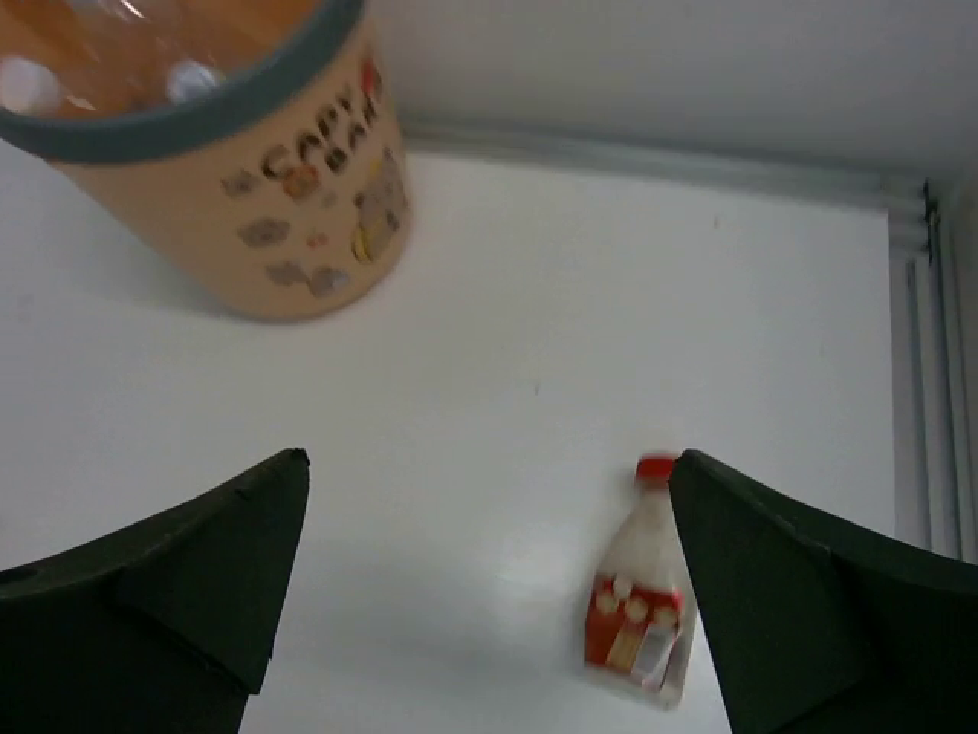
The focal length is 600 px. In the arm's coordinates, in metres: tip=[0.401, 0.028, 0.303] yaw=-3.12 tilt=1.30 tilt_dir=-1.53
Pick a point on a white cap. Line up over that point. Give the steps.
White cap: pixel (32, 90)
Where the gripper would land: (526, 588)
Error right in the picture ≈ -0.264 m
Error up in the picture ≈ 0.247 m
Picture right, in the arm's axes = (cos(yaw), sin(yaw)) = (cos(-3.12), sin(-3.12)) = (-1.000, -0.022)
Picture up, in the arm's axes = (-sin(yaw), cos(yaw)) = (0.022, -1.000)
Move = error right × picture right + error up × picture up = -0.264 × (-1.000, -0.022) + 0.247 × (0.022, -1.000) = (0.269, -0.241) m
Goal = tip + move = (0.401, 0.028) + (0.269, -0.241) = (0.670, -0.213) m
Distance to move = √(0.269² + (-0.241)²) = 0.361 m
Lined up before moving (within 0.02 m)? 0.361 ≥ 0.02, so no
